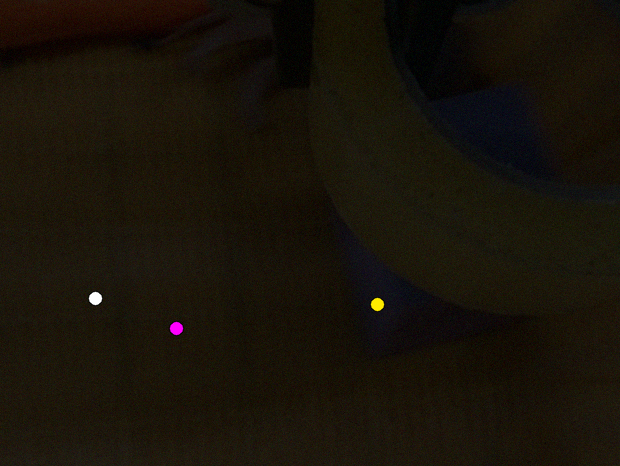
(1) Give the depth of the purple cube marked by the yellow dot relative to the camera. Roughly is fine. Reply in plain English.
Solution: Estimated at 224 mm.
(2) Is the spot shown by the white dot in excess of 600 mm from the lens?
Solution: No.
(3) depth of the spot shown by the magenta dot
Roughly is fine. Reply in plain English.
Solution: 255 mm or so.
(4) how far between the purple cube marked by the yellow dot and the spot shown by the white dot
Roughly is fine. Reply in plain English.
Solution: About 103 mm.
